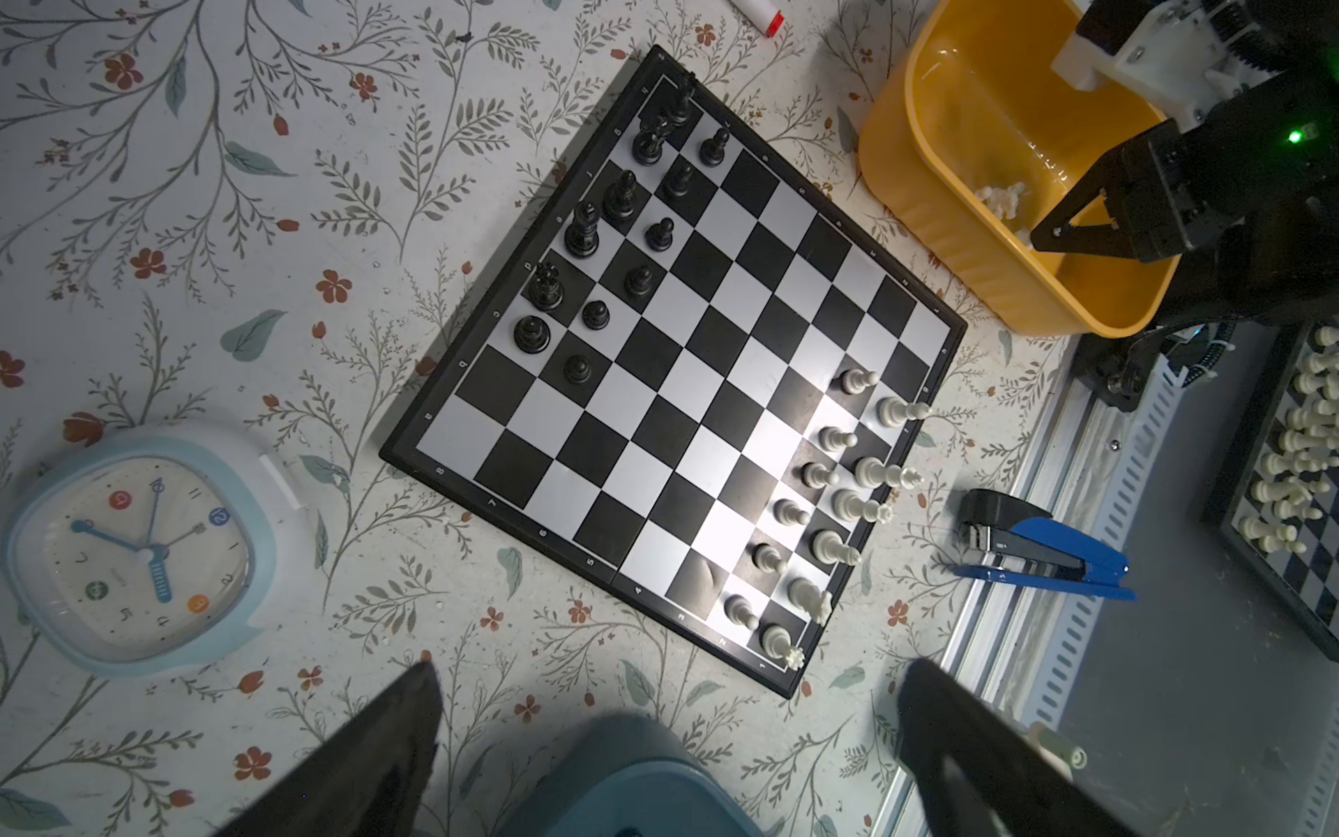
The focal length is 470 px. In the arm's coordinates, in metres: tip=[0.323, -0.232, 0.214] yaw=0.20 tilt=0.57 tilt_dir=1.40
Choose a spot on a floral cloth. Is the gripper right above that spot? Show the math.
Floral cloth: pixel (276, 169)
Going straight down, the gripper lands at: (592, 534)
Offset right in the image ≈ -0.170 m
Offset up in the image ≈ 0.185 m
Image right, in the arm's axes = (cos(yaw), sin(yaw)) = (cos(0.20), sin(0.20)) = (0.980, 0.199)
Image up, in the arm's axes = (-sin(yaw), cos(yaw)) = (-0.199, 0.980)
Move = offset right × image right + offset up × image up = -0.170 × (0.980, 0.199) + 0.185 × (-0.199, 0.980) = (-0.203, 0.147) m
New position = tip + move = (0.323, -0.232) + (-0.203, 0.147) = (0.120, -0.085) m
Distance to move = √((-0.203)² + 0.147²) = 0.251 m
Lined up (within 0.02 m)? 0.251 ≥ 0.02, so no
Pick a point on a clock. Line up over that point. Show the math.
Clock: pixel (150, 538)
Going straight down, the gripper lands at: (592, 534)
Offset right in the image ≈ -0.194 m
Offset up in the image ≈ 0.009 m
Image right, in the arm's axes = (cos(yaw), sin(yaw)) = (cos(0.20), sin(0.20)) = (0.980, 0.199)
Image up, in the arm's axes = (-sin(yaw), cos(yaw)) = (-0.199, 0.980)
Move = offset right × image right + offset up × image up = -0.194 × (0.980, 0.199) + 0.009 × (-0.199, 0.980) = (-0.192, -0.030) m
New position = tip + move = (0.323, -0.232) + (-0.192, -0.030) = (0.131, -0.262) m
Distance to move = √((-0.192)² + (-0.030)²) = 0.194 m
Lined up to begin with (within 0.02 m)? 0.194 ≥ 0.02, so no
